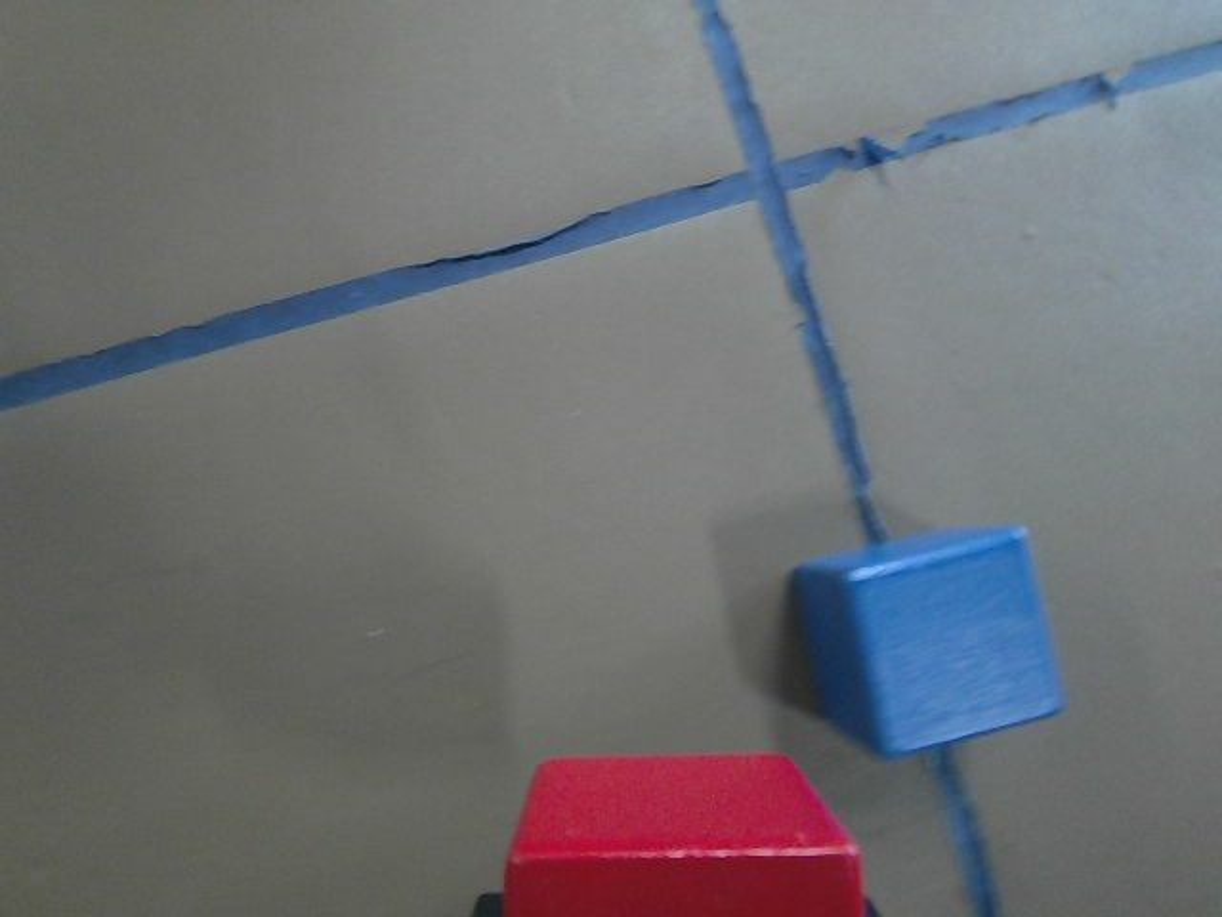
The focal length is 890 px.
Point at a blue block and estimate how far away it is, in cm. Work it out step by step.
Pixel: (927, 629)
Opposite edges: (813, 667), (1044, 613)
Size in pixels = √((1044 - 813)² + (667 - 613)²) = 237 px
Real size ≈ 6.6 cm
Distance = focal length · real size / size in pixels = 890 · 6.6 / 237 = 24.8 cm
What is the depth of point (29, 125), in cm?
26.8
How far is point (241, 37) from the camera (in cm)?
27.7
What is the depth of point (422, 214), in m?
0.277
